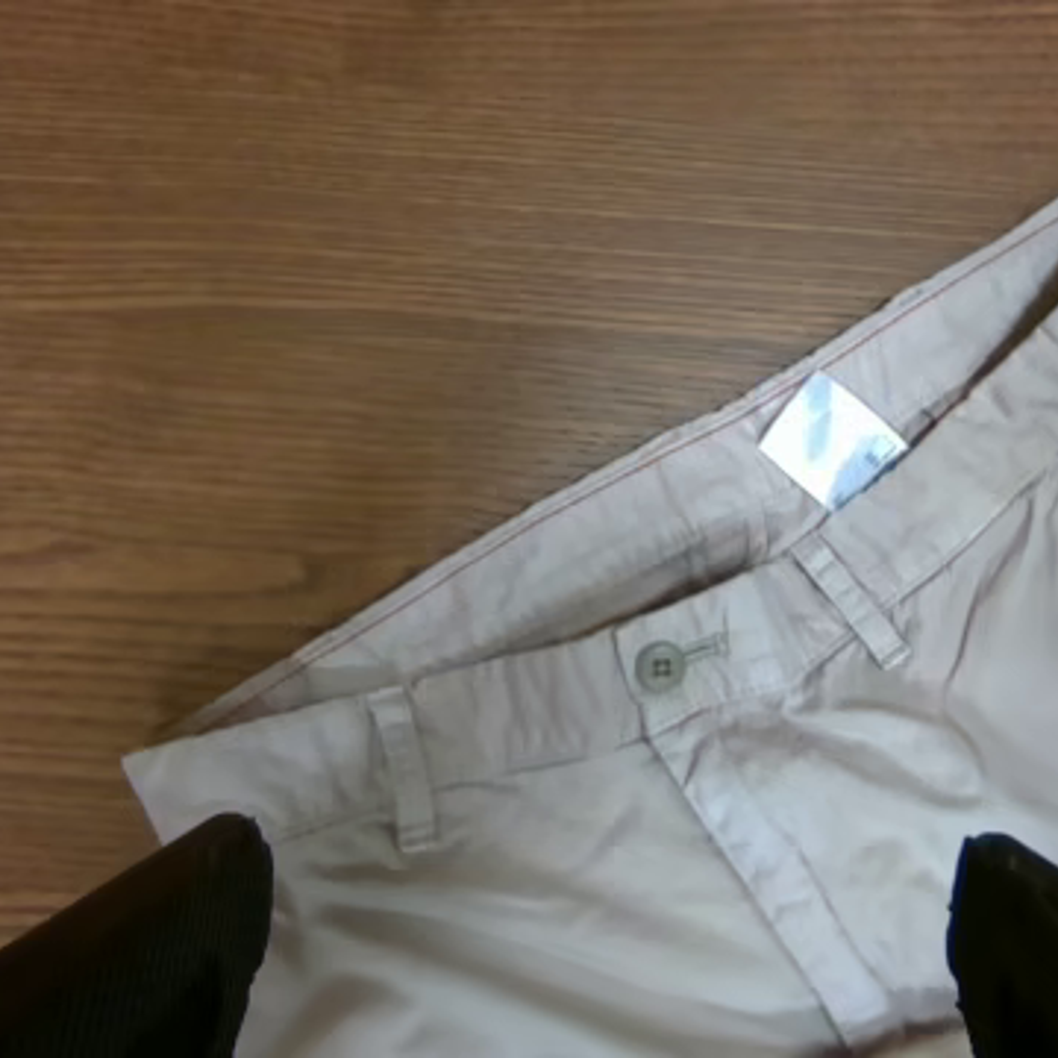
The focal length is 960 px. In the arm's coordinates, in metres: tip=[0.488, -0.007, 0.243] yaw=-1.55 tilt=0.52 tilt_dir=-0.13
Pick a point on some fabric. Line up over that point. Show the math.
Fabric: pixel (618, 856)
Going straight down, the gripper lands at: (556, 668)
Offset right in the image ~ 0.023 m
Offset up in the image ~ -0.064 m
Image right, in the arm's axes = (cos(yaw), sin(yaw)) = (cos(-1.55), sin(-1.55)) = (0.021, -1.000)
Image up, in the arm's axes = (-sin(yaw), cos(yaw)) = (1.000, 0.021)
Move = offset right * image right + offset up * image up = 0.023 * (0.021, -1.000) + (-0.064) * (1.000, 0.021) = (-0.064, -0.024) m
New position = tip + move = (0.488, -0.007) + (-0.064, -0.024) = (0.424, -0.031) m
Length of the move = sqrt((-0.064)**2 + (-0.024)**2) = 0.068 m
Lined up before the move (within 0.02 m)? 0.068 >= 0.02, so no
